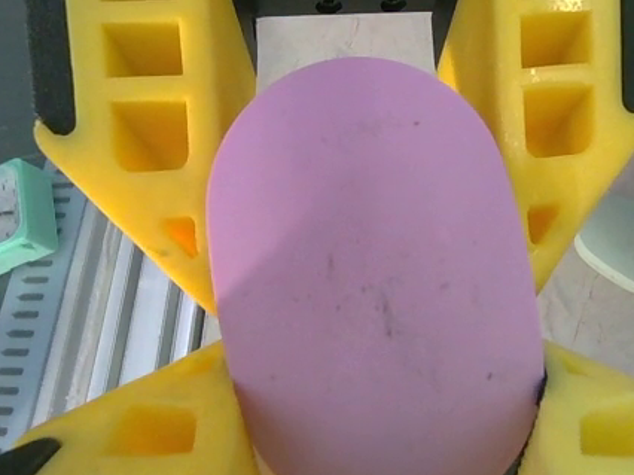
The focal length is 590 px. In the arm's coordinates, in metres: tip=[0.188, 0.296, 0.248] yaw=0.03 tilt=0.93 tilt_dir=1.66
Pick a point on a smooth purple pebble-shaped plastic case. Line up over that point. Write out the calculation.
Smooth purple pebble-shaped plastic case: pixel (372, 277)
Going straight down, the gripper lands at: (386, 377)
Error right in the image: about 0.000 m
Error up in the image: about 0.009 m
Image right, in the arm's axes = (cos(yaw), sin(yaw)) = (cos(0.03), sin(0.03)) = (1.000, 0.030)
Image up, in the arm's axes = (-sin(yaw), cos(yaw)) = (-0.030, 1.000)
Move = error right * image right + error up * image up = 0.000 * (1.000, 0.030) + 0.009 * (-0.030, 1.000) = (0.000, 0.009) m
Goal = tip + move = (0.188, 0.296) + (0.000, 0.009) = (0.188, 0.305) m
Distance to move = sqrt(0.000^2 + 0.009^2) = 0.009 m
Lined up to begin with (within 0.02 m)? 0.009 < 0.02, so yes
